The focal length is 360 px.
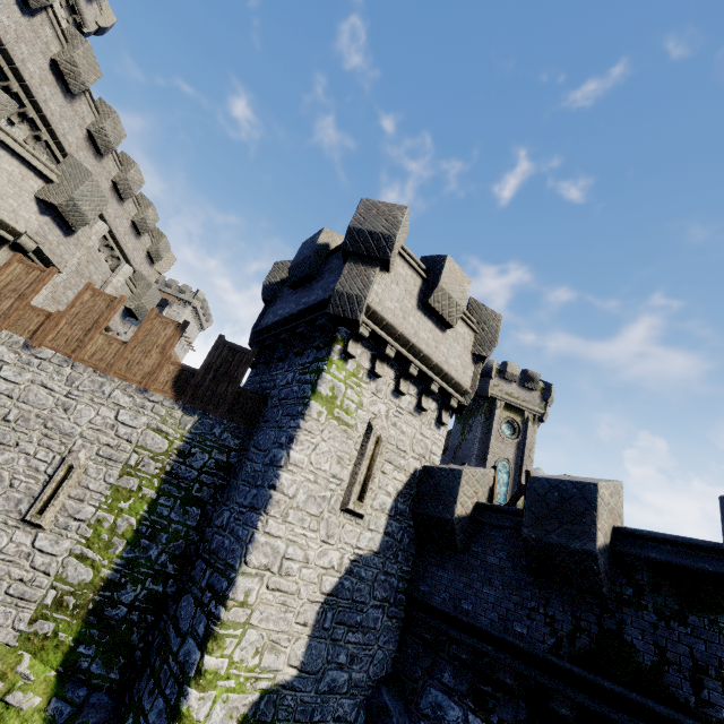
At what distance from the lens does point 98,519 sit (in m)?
8.29

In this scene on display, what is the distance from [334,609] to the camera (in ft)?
26.0

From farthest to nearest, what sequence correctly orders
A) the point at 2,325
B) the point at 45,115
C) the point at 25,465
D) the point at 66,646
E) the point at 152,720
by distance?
the point at 45,115 → the point at 2,325 → the point at 25,465 → the point at 66,646 → the point at 152,720

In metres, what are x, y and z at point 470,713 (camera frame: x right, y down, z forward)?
(2.23, 7.24, 7.46)

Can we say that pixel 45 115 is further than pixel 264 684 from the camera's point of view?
Yes

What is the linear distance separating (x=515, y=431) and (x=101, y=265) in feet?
109

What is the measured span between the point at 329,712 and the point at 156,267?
94.4ft

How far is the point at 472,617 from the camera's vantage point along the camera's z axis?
7906mm

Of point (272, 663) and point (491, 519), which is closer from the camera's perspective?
point (272, 663)

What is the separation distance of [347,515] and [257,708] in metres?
3.68

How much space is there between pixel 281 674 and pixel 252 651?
87 centimetres

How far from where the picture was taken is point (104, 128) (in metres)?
17.8

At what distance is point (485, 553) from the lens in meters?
8.40

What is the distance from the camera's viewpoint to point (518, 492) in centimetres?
959

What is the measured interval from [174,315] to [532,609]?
68.8 meters

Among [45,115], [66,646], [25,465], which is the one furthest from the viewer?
[45,115]

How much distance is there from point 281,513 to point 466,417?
31.4m

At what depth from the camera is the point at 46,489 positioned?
8219 millimetres

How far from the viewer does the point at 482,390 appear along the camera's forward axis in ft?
112

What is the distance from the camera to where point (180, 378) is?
32.3 feet

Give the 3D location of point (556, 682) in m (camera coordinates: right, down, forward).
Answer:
(3.47, 5.73, 6.47)

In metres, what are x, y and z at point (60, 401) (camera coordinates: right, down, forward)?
(-7.51, 0.97, 9.02)

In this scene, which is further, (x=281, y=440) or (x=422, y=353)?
(x=422, y=353)
